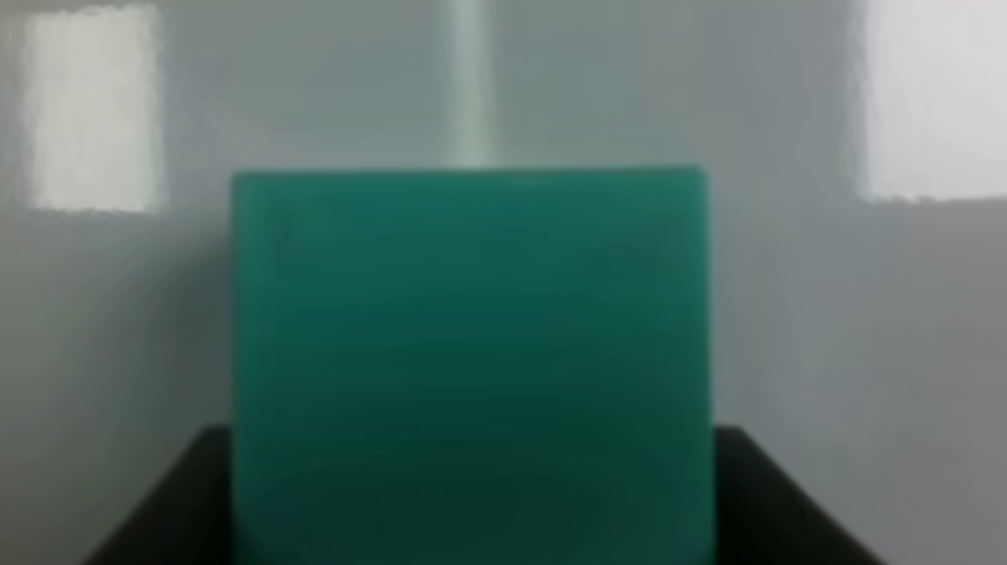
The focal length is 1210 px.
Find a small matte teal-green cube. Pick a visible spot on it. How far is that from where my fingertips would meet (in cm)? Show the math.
Where the fingertips would meet: at (452, 512), depth ≈ 12.0 cm
Small matte teal-green cube: at (472, 408), depth ≈ 11.5 cm
Forward = object depth - fingertip depth = 11.5 - 12.0 = -0.5 cm
Right of the fingertips ≈ 0.2 cm
Down from the fingertips ≈ -1.1 cm
Straight-line distance = sqrt(forward^2 + right^2 + down^2) = sqrt((-0.5)^2 + 0.2^2 + (-1.1)^2) = 1.2 cm
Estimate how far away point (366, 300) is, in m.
0.116
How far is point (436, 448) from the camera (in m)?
0.115
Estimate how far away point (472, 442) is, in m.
0.115
